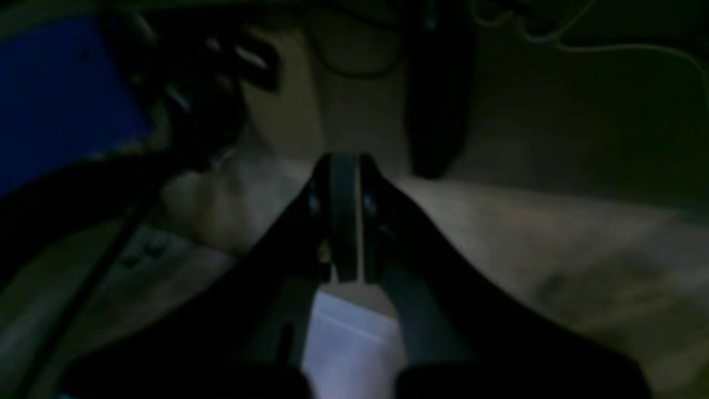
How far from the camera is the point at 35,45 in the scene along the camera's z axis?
0.098 meters

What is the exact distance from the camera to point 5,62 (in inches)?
3.64

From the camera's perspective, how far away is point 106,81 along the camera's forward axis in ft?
0.379

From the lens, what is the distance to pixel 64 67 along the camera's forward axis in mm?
105

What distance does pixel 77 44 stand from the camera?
107 millimetres

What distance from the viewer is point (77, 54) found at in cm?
10.7

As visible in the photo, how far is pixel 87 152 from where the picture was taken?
0.381ft

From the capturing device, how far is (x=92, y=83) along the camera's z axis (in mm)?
113
